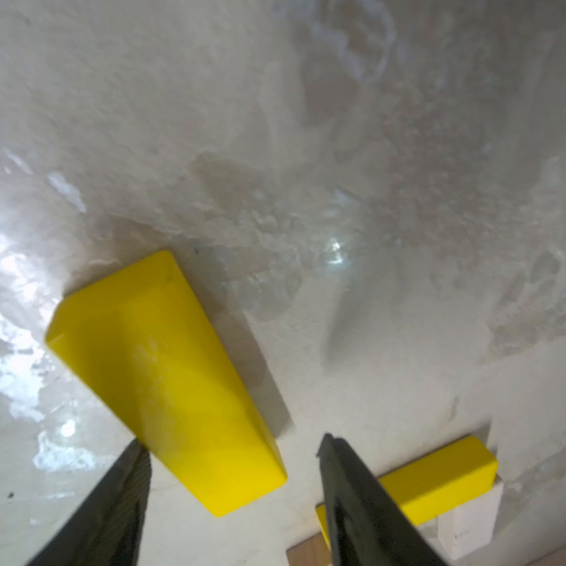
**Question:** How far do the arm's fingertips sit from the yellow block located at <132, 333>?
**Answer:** That's about 53 millimeters.

